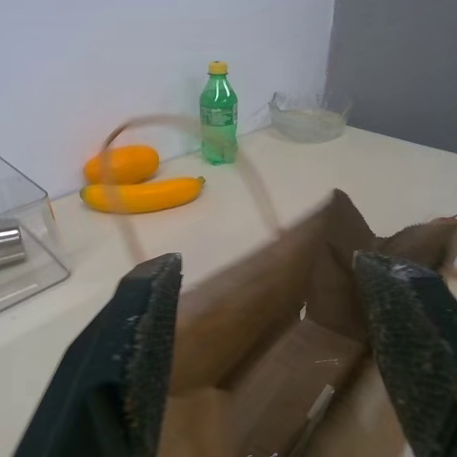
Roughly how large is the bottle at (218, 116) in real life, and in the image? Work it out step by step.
True span ~ 16.6 cm
Edges: (217, 61), (219, 164)
Span in pixels = sqrt((219 - 217)**2 + (164 - 61)**2) = 103 px
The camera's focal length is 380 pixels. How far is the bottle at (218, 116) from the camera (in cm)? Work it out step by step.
Distance = focal length * true span / span in pixels = 380 * 16.6 / 103 = 61.2 cm
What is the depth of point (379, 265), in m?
0.089
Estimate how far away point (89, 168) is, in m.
0.561
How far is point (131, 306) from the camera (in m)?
0.072
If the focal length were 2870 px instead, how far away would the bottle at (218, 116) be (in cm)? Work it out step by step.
Distance = focal length * true span / span in pixels = 2870 * 16.6 / 103 = 462.5 cm
